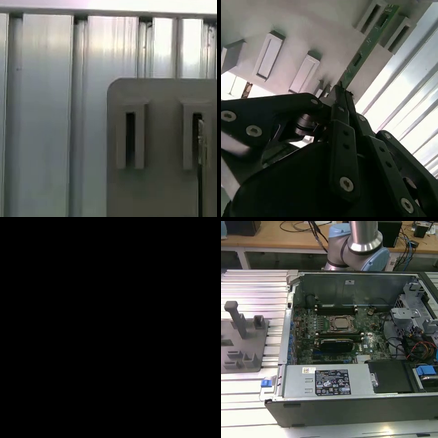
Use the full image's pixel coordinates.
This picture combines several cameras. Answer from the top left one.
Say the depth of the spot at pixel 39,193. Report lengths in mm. I'd say 253mm.
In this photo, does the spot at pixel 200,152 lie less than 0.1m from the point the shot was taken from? no
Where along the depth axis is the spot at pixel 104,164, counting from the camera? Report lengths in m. Maybe 0.245m.
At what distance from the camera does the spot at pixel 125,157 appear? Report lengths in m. Approximately 0.215m.
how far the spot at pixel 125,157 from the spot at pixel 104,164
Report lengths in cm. That's roughly 3.3cm.
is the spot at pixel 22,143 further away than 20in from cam no
